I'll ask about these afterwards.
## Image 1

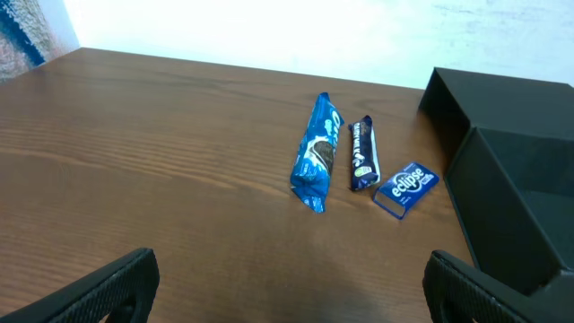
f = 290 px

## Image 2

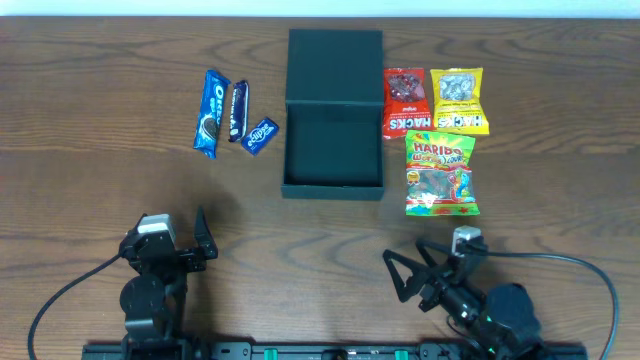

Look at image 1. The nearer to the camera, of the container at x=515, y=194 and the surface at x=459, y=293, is the surface at x=459, y=293.
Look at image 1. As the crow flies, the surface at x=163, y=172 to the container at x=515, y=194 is 0.353 m.
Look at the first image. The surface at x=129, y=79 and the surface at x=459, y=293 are 0.596 m apart.
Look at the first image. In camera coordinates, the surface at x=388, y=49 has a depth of 0.580 m.
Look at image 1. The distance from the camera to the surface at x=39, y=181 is 0.320 m.
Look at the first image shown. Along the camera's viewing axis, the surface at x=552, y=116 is 0.355 m out.
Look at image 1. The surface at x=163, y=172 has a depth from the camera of 0.344 m.
